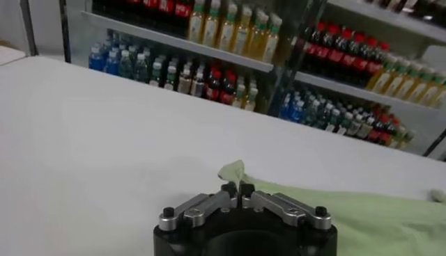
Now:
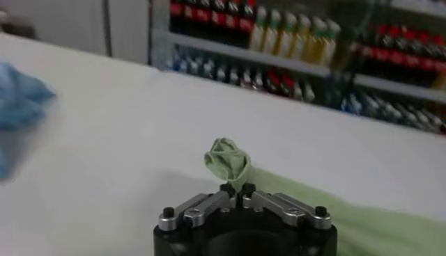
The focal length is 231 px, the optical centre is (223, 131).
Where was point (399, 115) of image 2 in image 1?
[338, 113]
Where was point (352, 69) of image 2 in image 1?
[294, 65]
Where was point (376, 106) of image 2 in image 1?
[318, 103]
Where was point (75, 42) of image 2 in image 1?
out of view
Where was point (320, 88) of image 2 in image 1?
[264, 84]
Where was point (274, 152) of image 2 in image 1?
[147, 174]
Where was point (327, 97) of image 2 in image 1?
[270, 94]
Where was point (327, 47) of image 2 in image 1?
[270, 41]
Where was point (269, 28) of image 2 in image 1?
[208, 16]
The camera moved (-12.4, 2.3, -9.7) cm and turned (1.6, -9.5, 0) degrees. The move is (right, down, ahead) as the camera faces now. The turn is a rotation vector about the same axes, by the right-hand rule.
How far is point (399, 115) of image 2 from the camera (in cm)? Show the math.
In image 1: (338, 113)
Lens distortion: small
Corrected for the turn = (338, 113) rotated by (-1.6, 9.5, 0) degrees = (390, 118)
Disparity in x = 390 - 399 = -9 px, too small to triangulate
Depth by eye ≈ 125.9 cm
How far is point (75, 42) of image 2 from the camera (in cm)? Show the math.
In image 1: out of view, so can't triangulate
Depth by eye ≈ 199.6 cm
